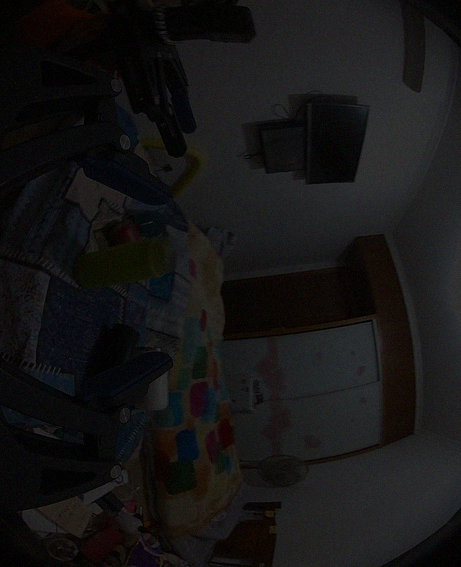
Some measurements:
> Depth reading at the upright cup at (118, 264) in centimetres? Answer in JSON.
{"value_cm": 29.8}
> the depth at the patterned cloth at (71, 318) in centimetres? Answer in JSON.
{"value_cm": 28.9}
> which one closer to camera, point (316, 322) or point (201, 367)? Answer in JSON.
{"value": "point (201, 367)"}
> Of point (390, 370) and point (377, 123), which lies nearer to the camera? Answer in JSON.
{"value": "point (377, 123)"}
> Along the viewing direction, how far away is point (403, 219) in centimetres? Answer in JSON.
{"value_cm": 179.6}
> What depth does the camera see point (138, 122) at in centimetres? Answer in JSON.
{"value_cm": 104.1}
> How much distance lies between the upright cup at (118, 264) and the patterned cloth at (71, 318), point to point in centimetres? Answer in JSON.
{"value_cm": 12.8}
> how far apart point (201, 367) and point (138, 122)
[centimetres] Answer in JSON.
{"value_cm": 143.6}
